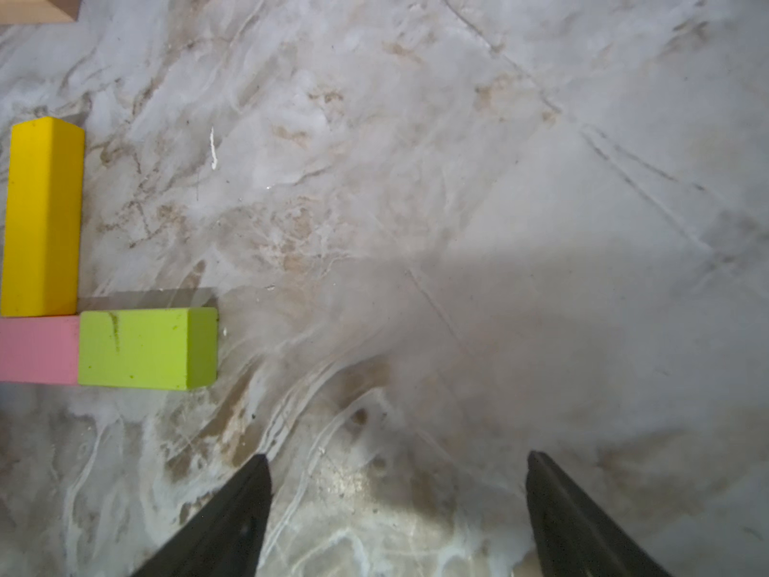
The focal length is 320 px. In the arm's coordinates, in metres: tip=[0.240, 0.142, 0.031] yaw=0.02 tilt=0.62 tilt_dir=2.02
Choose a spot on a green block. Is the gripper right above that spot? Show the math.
Green block: at (155, 347)
Where the gripper would land: (418, 446)
Error right in the image ≈ -0.102 m
Error up in the image ≈ 0.030 m
Image right, in the arm's axes = (cos(yaw), sin(yaw)) = (cos(0.02), sin(0.02)) = (1.000, 0.020)
Image up, in the arm's axes = (-sin(yaw), cos(yaw)) = (-0.020, 1.000)
Move = error right × image right + error up × image up = -0.102 × (1.000, 0.020) + 0.030 × (-0.020, 1.000) = (-0.103, 0.028) m
Goal = tip + move = (0.240, 0.142) + (-0.103, 0.028) = (0.137, 0.170) m
Distance to move = √((-0.103)² + 0.028²) = 0.107 m
Lined up (within 0.02 m)? 0.107 ≥ 0.02, so no
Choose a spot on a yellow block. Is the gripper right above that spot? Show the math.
Yellow block: at (46, 141)
Where the gripper would land: (418, 446)
Error right in the image ≈ -0.177 m
Error up in the image ≈ 0.120 m
Image right, in the arm's axes = (cos(yaw), sin(yaw)) = (cos(0.02), sin(0.02)) = (1.000, 0.020)
Image up, in the arm's axes = (-sin(yaw), cos(yaw)) = (-0.020, 1.000)
Move = error right × image right + error up × image up = -0.177 × (1.000, 0.020) + 0.120 × (-0.020, 1.000) = (-0.179, 0.116) m
Goal = tip + move = (0.240, 0.142) + (-0.179, 0.116) = (0.061, 0.258) m
Distance to move = √((-0.179)² + 0.116²) = 0.213 m
Lined up (within 0.02 m)? 0.213 ≥ 0.02, so no
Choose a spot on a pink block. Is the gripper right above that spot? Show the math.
Pink block: at (37, 343)
Where the gripper would land: (418, 446)
Error right in the image ≈ -0.172 m
Error up in the image ≈ 0.030 m
Image right, in the arm's axes = (cos(yaw), sin(yaw)) = (cos(0.02), sin(0.02)) = (1.000, 0.020)
Image up, in the arm's axes = (-sin(yaw), cos(yaw)) = (-0.020, 1.000)
Move = error right × image right + error up × image up = -0.172 × (1.000, 0.020) + 0.030 × (-0.020, 1.000) = (-0.173, 0.027) m
Goal = tip + move = (0.240, 0.142) + (-0.173, 0.027) = (0.067, 0.169) m
Distance to move = √((-0.173)² + 0.027²) = 0.175 m
Lined up (within 0.02 m)? 0.175 ≥ 0.02, so no
